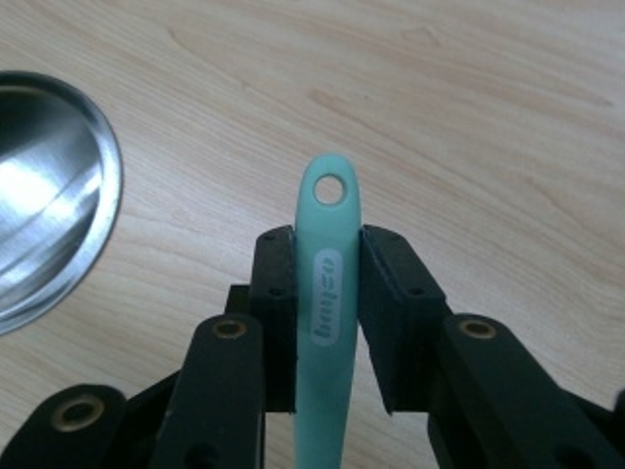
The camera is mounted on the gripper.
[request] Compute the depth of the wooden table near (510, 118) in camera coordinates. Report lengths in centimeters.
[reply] 22.0 cm
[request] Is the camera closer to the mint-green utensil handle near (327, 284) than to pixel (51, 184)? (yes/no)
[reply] yes
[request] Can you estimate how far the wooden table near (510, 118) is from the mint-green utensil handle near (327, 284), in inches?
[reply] 6.6 in
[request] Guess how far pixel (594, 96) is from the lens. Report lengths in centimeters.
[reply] 22.2 cm
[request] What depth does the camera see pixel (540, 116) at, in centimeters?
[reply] 22.0 cm
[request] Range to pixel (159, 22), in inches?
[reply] 9.4 in
